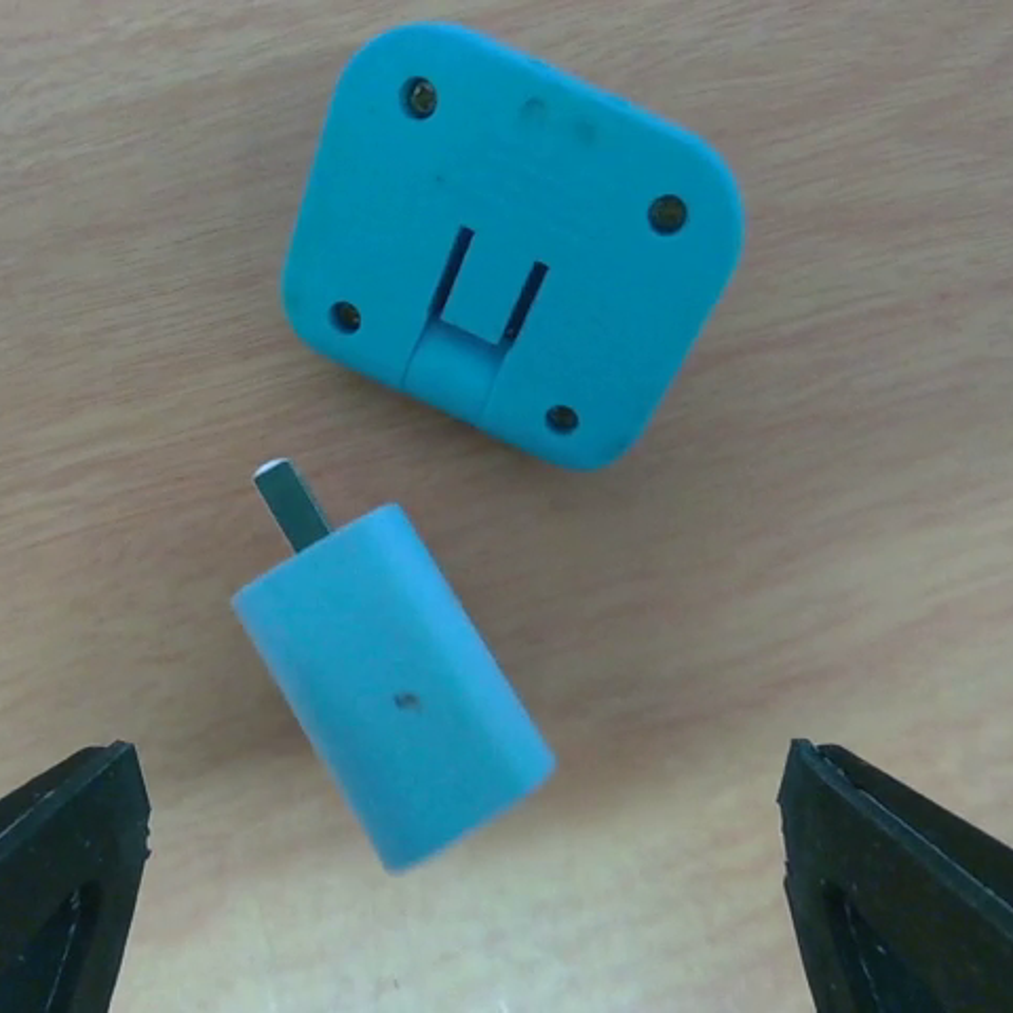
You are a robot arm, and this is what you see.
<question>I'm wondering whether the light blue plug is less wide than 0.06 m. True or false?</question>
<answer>True</answer>
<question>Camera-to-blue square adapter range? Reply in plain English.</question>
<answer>From where the picture was taken, the blue square adapter is about 0.124 m away.</answer>
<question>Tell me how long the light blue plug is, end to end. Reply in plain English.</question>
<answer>The longest measurement of the light blue plug is around 0.058 m.</answer>
